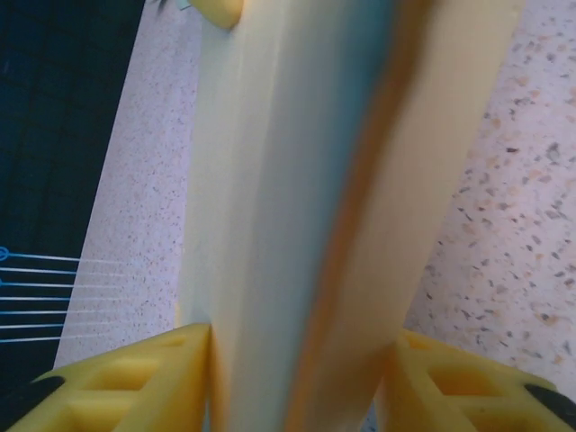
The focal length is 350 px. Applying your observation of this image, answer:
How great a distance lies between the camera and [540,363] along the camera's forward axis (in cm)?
10.7

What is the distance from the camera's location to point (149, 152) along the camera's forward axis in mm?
354

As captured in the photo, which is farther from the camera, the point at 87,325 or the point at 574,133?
the point at 87,325

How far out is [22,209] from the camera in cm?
41.4

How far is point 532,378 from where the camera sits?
6.4 cm

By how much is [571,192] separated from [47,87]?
494 mm

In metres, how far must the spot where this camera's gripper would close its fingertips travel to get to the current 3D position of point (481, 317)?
0.071

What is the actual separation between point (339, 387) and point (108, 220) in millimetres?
403

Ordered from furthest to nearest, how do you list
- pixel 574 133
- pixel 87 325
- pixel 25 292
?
pixel 25 292
pixel 87 325
pixel 574 133

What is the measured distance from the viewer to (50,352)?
0.468 meters

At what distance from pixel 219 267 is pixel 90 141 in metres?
0.445

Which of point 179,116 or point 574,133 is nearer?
point 574,133

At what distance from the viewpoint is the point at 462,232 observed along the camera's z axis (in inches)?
5.11

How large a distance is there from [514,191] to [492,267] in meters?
0.027

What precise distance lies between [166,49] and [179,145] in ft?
0.442

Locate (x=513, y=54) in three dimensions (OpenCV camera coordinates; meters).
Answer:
(0.083, -0.059, 0.127)

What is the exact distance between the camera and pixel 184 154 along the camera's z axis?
0.299 meters

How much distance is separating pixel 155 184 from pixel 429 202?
1.018 feet

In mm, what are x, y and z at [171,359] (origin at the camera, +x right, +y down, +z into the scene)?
(-24, 29, 71)

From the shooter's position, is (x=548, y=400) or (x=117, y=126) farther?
(x=117, y=126)

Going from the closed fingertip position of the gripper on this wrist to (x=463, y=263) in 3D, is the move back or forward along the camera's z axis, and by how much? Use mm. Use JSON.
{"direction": "forward", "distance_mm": 35}

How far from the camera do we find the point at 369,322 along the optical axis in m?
0.071

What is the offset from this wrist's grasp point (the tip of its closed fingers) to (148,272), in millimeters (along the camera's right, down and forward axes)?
(-125, 16, 218)

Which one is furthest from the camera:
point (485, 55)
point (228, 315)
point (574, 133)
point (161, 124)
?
point (161, 124)

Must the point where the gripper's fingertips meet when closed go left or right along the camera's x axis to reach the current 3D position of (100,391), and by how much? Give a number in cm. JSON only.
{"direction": "left", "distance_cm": 3.4}

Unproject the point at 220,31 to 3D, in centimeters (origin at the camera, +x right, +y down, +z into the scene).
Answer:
(-1.6, -4.4, 8.3)

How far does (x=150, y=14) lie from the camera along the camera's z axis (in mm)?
426
